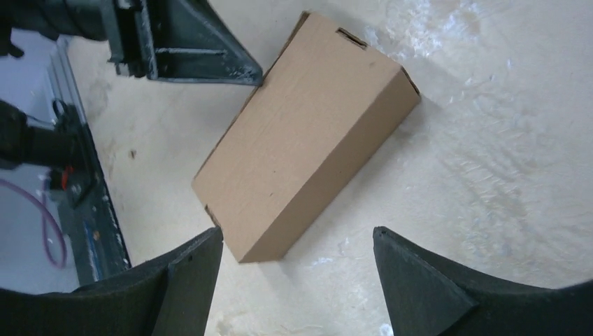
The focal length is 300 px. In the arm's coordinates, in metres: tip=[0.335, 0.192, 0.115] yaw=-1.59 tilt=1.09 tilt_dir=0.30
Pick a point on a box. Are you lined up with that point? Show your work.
Box: at (301, 133)
Spot straight below the gripper: (367, 227)
Error right in the picture ≈ -0.029 m
Error up in the picture ≈ 0.065 m
Picture right, in the arm's axes = (cos(yaw), sin(yaw)) = (cos(-1.59), sin(-1.59)) = (-0.019, -1.000)
Picture up, in the arm's axes = (-sin(yaw), cos(yaw)) = (1.000, -0.019)
Move = error right × picture right + error up × picture up = -0.029 × (-0.019, -1.000) + 0.065 × (1.000, -0.019) = (0.066, 0.028) m
Goal = tip + move = (0.335, 0.192) + (0.066, 0.028) = (0.401, 0.220) m
Length of the move = √(0.066² + 0.028²) = 0.072 m
Lined up (within 0.02 m)? 0.072 ≥ 0.02, so no
